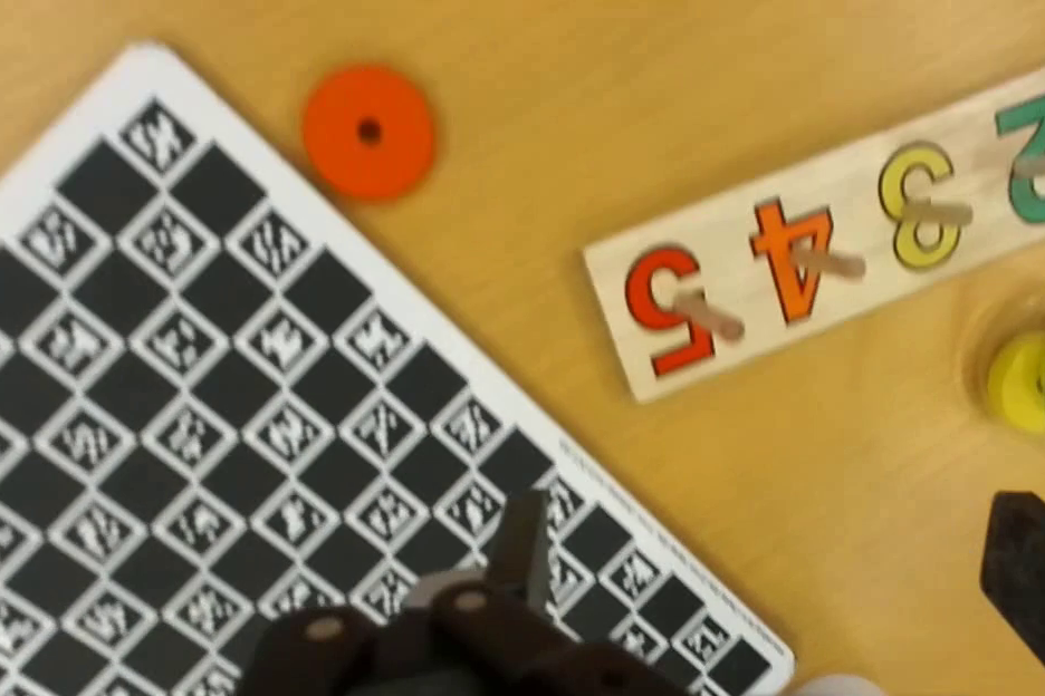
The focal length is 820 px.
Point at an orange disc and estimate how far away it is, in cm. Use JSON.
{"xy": [366, 113], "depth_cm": 23.4}
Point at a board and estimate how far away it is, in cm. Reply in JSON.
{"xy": [708, 252], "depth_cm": 26.3}
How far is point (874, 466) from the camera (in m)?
0.31
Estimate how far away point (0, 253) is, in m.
0.23
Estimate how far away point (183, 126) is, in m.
0.23
